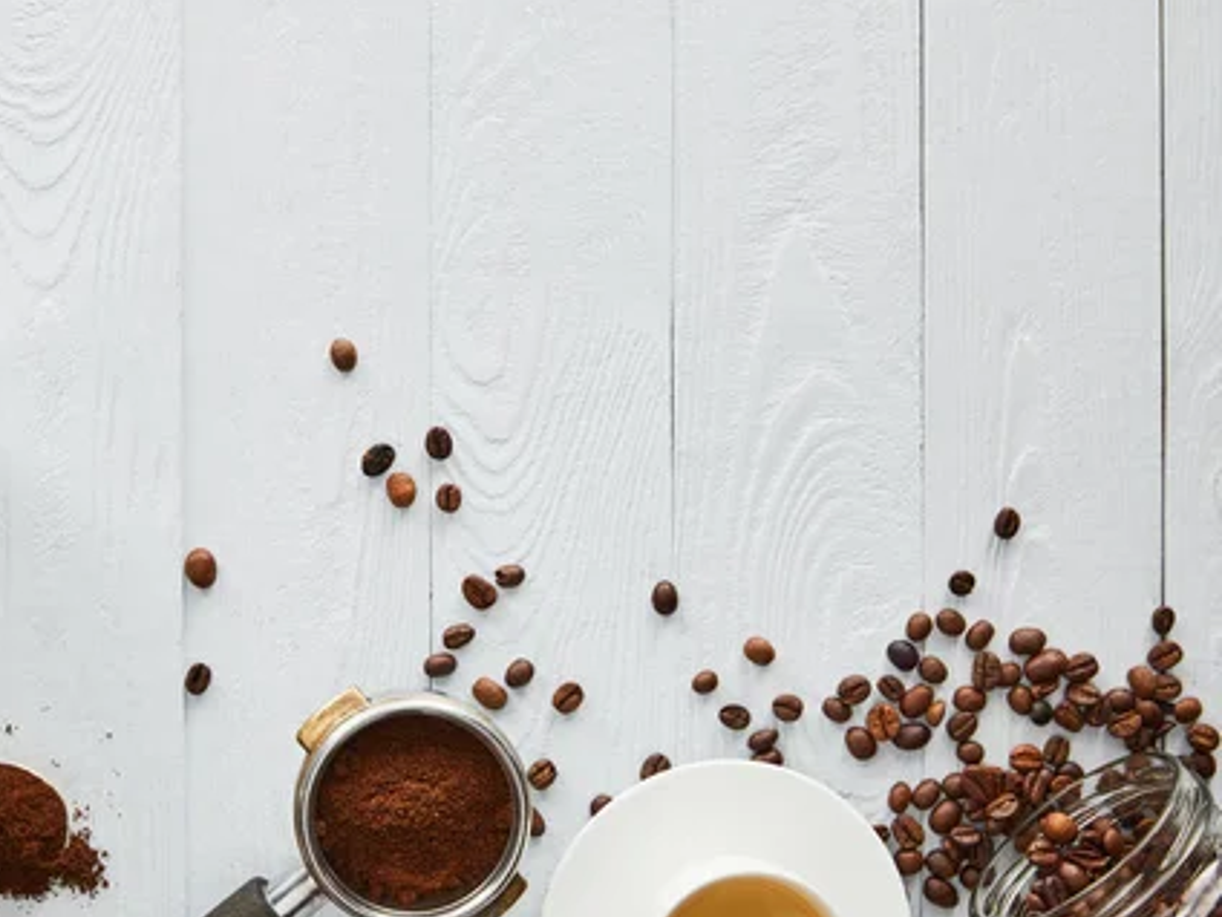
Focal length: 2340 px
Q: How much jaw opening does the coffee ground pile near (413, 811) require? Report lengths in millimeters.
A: 56 millimeters
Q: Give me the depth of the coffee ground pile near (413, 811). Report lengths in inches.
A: 25.9 inches
